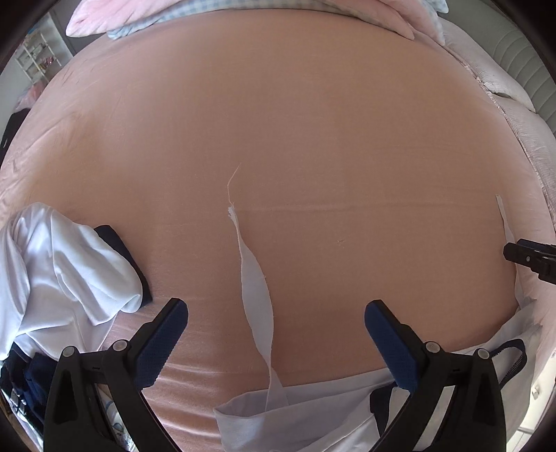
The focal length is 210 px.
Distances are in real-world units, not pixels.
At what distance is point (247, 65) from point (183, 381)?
30.3 centimetres

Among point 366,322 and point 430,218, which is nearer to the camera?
point 366,322

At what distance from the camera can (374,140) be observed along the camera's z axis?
15.6 cm

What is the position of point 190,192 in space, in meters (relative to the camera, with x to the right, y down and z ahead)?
(-0.060, -0.033, 0.143)

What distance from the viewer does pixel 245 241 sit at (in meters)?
0.134

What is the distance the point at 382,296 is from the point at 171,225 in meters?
0.150

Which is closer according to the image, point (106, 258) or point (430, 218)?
point (106, 258)

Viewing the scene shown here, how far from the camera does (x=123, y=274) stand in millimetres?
109

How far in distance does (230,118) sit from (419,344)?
0.652ft

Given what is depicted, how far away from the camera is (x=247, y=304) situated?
124 mm

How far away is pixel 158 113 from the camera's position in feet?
0.547

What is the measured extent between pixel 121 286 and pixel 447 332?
235 mm

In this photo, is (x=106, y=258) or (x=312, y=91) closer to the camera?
(x=106, y=258)

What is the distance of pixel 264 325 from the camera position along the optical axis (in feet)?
0.396

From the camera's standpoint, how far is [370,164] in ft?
0.490

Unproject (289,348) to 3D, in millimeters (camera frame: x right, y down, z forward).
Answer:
(9, 67, 117)

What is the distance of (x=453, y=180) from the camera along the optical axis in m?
0.149
